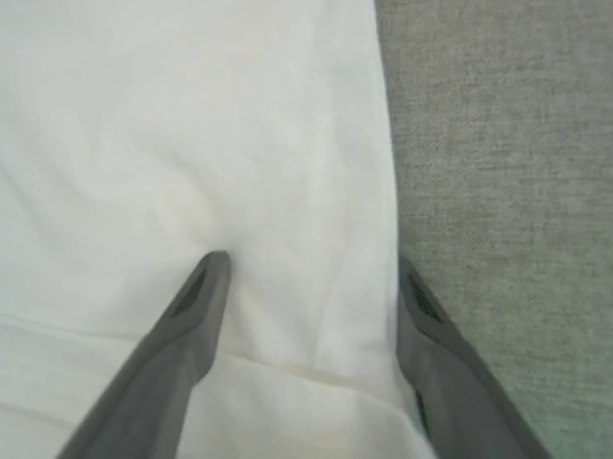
Can you tell how much farther the camera is from pixel (33, 3) than from pixel (600, 187)?
Answer:
1.7 in
Which is nearer in depth, pixel (228, 182) or pixel (548, 399)?
Answer:
Pixel (548, 399)
What distance separates pixel (480, 7) from the camera?
Answer:
3.9 in
Give me the range from the camera to pixel (425, 234).
Answer:
4.0 in
Depth reading at pixel (191, 233)?
Answer:
4.5 in
